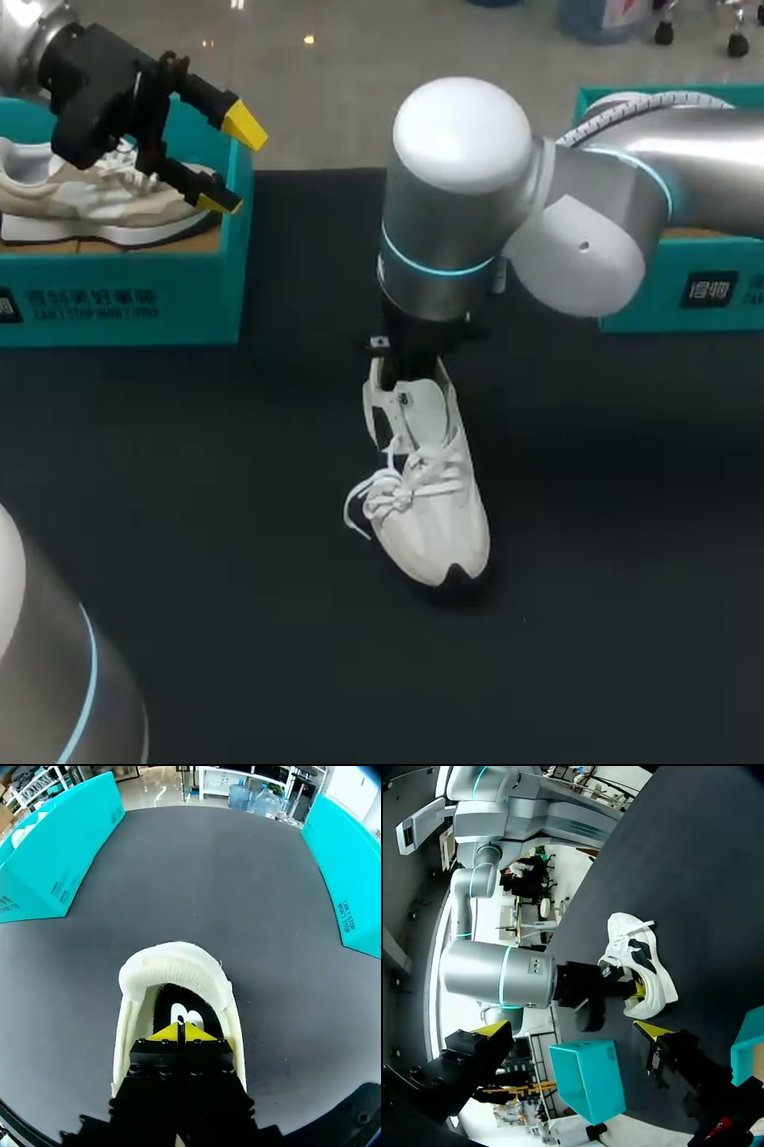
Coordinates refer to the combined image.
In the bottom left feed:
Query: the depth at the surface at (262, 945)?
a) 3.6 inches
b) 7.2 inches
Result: b
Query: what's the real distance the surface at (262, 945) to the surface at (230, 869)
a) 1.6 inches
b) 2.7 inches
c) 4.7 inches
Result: c
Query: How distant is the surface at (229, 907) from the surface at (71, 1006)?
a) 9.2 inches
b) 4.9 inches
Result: a
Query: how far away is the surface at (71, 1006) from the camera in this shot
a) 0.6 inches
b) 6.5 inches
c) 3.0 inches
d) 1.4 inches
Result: b
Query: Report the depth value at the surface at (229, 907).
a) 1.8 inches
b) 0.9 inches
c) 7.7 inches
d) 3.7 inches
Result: c
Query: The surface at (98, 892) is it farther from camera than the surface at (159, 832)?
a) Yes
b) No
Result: b
